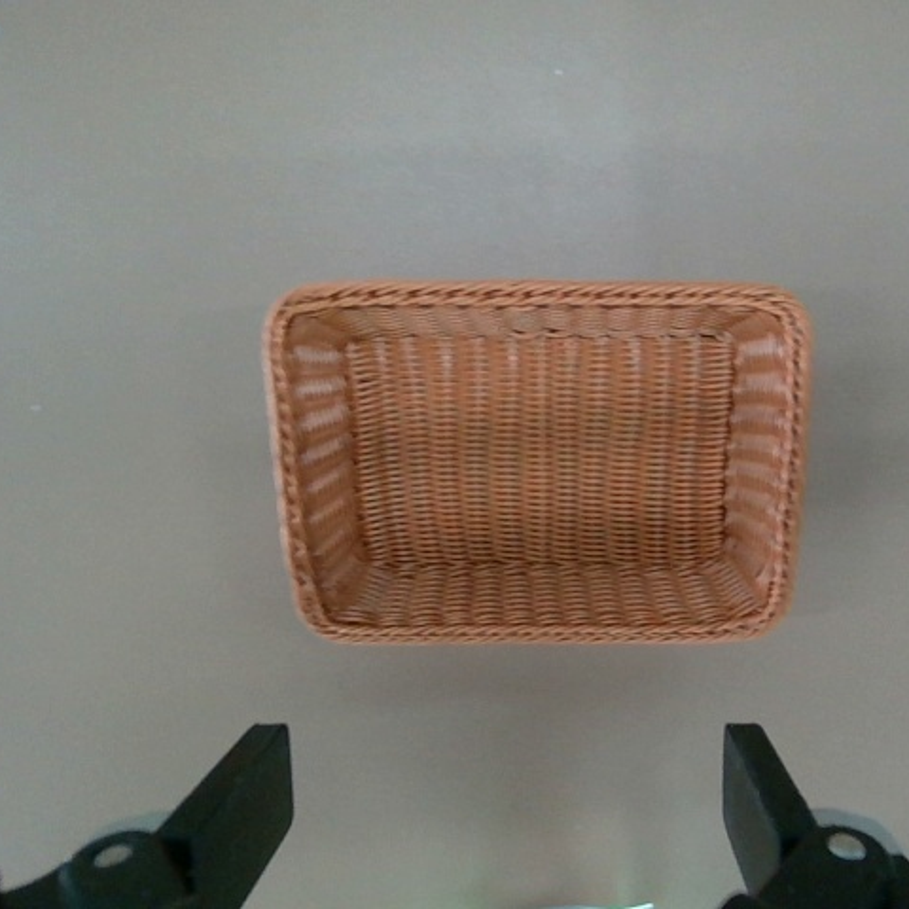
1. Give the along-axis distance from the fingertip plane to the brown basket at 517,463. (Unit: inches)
15 inches
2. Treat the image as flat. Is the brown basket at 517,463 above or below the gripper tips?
above
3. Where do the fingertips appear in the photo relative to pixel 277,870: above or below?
above
